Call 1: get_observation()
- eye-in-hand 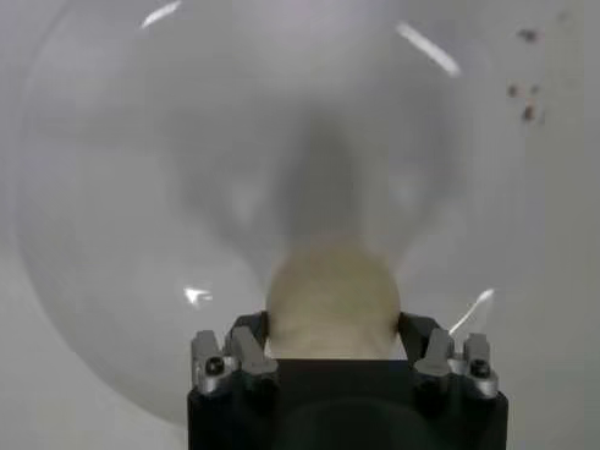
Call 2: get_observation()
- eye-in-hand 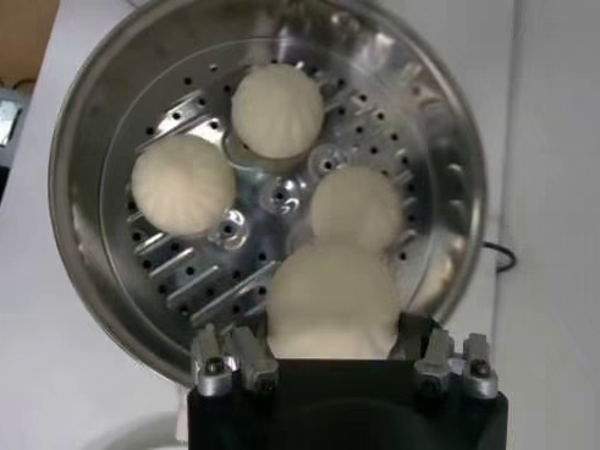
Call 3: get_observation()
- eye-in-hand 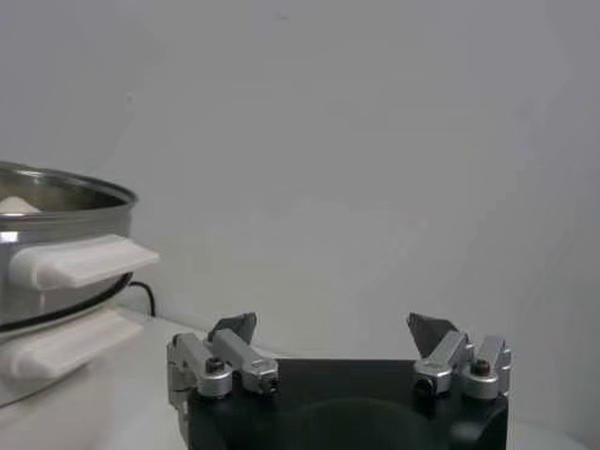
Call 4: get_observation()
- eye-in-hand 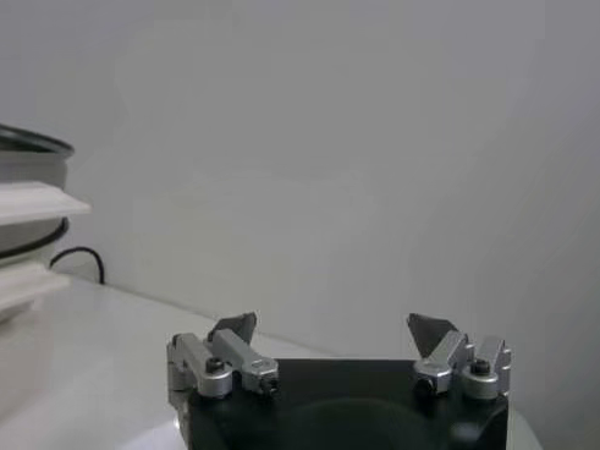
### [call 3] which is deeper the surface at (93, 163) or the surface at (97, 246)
The surface at (93, 163)

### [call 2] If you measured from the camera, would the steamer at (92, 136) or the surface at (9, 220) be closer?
The steamer at (92, 136)

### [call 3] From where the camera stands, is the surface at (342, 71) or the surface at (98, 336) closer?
The surface at (98, 336)

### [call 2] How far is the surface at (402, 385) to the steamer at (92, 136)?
About 27.7 cm

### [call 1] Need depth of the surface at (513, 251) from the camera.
About 29.3 cm

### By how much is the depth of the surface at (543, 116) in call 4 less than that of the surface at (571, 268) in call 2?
6.9 cm

